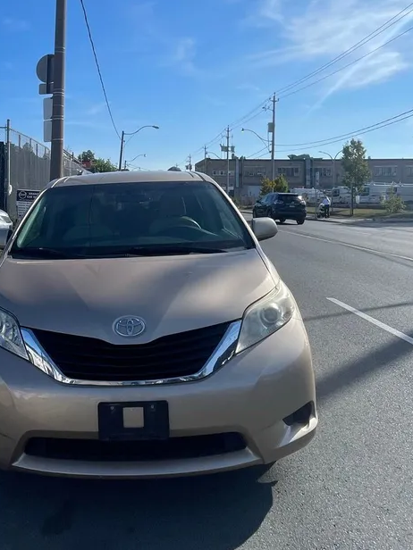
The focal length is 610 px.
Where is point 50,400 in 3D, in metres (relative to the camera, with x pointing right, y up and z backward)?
(-0.68, -0.54, -2.67)

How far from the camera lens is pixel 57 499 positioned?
3.21 metres

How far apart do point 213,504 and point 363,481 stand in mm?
886

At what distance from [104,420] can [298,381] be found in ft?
3.05

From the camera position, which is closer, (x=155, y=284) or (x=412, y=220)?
(x=155, y=284)

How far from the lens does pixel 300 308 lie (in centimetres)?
817

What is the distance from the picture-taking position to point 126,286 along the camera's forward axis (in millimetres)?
3128

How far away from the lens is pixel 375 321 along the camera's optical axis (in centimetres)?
749

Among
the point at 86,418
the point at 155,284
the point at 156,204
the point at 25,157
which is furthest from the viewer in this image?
the point at 25,157

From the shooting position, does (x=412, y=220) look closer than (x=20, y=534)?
No

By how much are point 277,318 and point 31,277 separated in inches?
51.7

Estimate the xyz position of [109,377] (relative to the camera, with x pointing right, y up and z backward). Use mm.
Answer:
(-438, -449, -2763)

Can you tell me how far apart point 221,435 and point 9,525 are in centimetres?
113

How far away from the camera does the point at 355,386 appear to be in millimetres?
5175

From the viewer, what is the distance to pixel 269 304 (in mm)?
3180

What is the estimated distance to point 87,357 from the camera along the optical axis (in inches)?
110

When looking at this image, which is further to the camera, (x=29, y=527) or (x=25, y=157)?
(x=25, y=157)

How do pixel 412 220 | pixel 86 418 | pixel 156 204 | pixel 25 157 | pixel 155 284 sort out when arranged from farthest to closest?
pixel 412 220 > pixel 25 157 > pixel 156 204 > pixel 155 284 > pixel 86 418

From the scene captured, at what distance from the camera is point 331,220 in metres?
43.1

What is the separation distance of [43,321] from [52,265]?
64 centimetres

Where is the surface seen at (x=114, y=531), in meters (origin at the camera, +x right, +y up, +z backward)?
(-0.44, -1.18, -2.99)

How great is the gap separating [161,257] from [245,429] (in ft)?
3.89

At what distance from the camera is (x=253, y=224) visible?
480 centimetres
